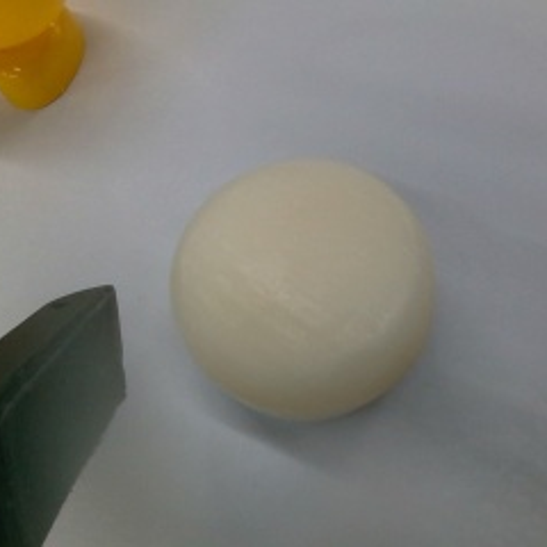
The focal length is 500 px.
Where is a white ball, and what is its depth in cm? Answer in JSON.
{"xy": [304, 267], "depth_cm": 11.8}
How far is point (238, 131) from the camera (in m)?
0.18
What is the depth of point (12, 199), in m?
0.18
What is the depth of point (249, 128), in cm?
18.3
